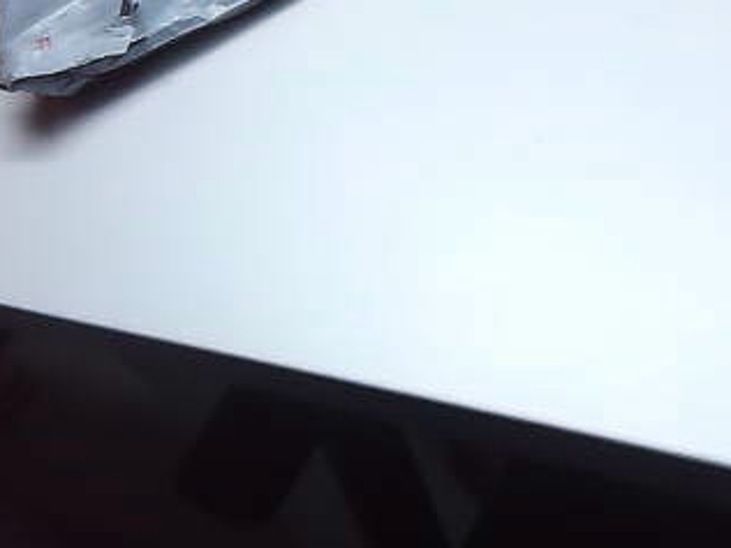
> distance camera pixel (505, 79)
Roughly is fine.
0.50 meters
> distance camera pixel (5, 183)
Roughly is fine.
0.69 meters
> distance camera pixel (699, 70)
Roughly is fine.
0.44 meters
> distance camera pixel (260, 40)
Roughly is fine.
0.67 meters
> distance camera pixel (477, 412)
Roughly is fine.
0.36 meters
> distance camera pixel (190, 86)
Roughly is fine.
0.67 meters
